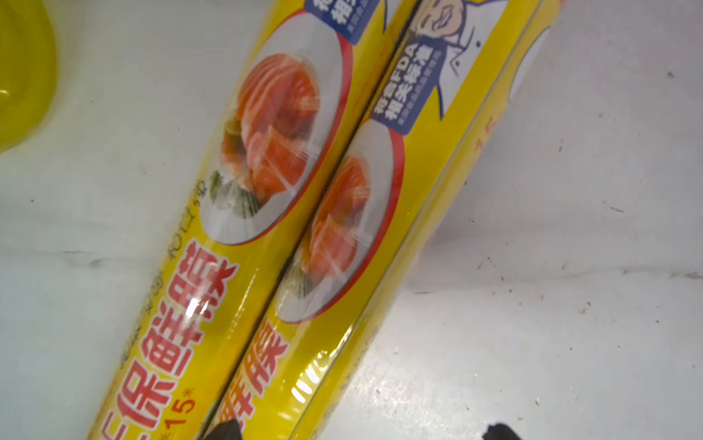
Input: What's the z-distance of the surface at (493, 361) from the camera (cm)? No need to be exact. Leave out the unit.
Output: 15
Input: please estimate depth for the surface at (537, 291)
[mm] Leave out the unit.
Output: 145
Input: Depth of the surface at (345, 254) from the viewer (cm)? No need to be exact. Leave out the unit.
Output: 11
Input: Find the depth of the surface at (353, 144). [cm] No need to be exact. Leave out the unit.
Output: 11
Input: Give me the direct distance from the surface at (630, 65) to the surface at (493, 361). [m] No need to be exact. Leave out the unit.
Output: 0.12
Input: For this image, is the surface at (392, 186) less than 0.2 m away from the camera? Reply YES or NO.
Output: YES
